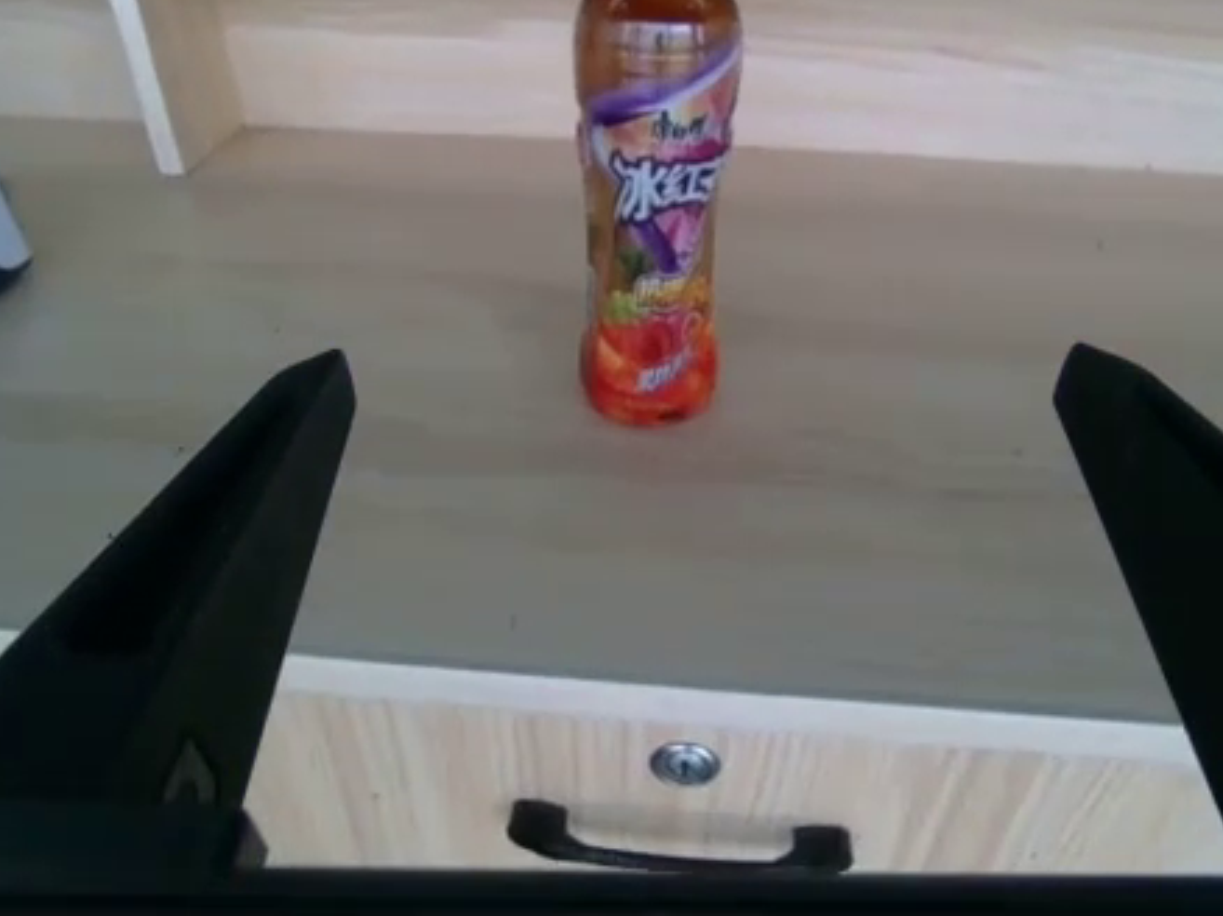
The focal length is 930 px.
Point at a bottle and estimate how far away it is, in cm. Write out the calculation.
Location: (654, 163)
Opposite edges: (582, 168), (721, 168)
Span in pixels = 721 - 582 = 139 px
Actual span ≈ 5.2 cm
Distance = focal length · actual span / span in pixels = 930 · 5.2 / 139 = 34.8 cm
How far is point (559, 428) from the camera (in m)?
0.407
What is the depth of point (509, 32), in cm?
63.2
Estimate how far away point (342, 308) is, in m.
0.488
